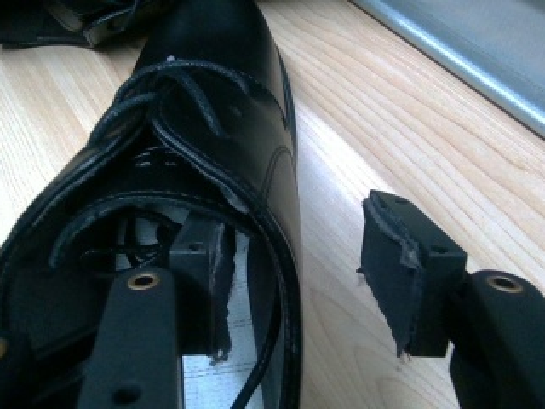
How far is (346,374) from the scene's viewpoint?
15.8cm

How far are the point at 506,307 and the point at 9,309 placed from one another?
10.4cm

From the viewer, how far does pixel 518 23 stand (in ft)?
0.790

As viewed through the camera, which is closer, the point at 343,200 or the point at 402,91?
the point at 343,200

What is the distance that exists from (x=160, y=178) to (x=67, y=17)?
22.2 centimetres

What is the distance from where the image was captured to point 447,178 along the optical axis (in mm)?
198

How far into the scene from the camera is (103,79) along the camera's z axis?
0.243 meters

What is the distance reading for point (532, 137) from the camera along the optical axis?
0.207m

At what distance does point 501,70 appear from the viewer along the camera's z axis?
8.75 inches

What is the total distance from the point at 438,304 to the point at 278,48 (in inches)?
8.37

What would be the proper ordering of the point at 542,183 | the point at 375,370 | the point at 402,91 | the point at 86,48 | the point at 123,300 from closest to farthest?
the point at 123,300
the point at 375,370
the point at 542,183
the point at 402,91
the point at 86,48

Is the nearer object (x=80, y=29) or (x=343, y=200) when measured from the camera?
(x=343, y=200)

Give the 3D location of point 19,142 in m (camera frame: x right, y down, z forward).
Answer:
(-0.157, -0.039, 0.224)

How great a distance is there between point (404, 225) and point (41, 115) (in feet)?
0.785

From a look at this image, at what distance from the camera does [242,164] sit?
0.089 metres

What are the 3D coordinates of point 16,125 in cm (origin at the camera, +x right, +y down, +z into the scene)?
(-16.3, -5.0, 23.0)

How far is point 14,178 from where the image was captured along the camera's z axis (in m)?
0.212

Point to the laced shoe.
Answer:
(184,154)
